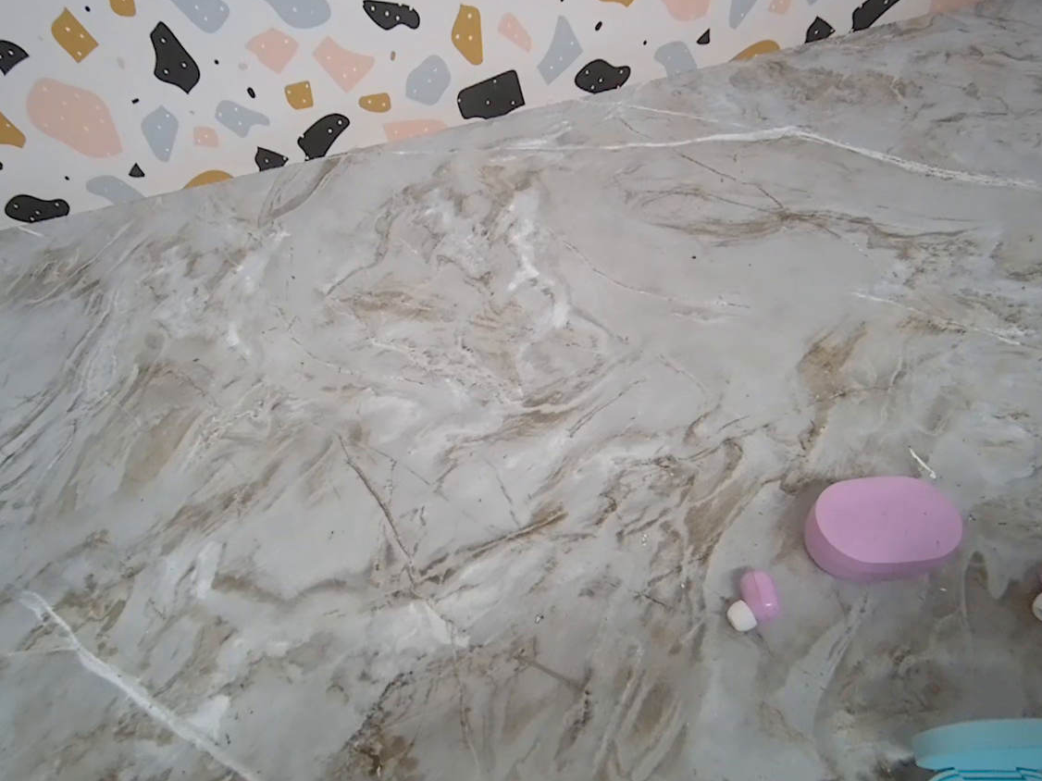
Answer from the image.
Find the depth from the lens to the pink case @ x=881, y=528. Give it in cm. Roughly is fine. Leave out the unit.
27
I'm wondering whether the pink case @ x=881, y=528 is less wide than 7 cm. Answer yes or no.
yes
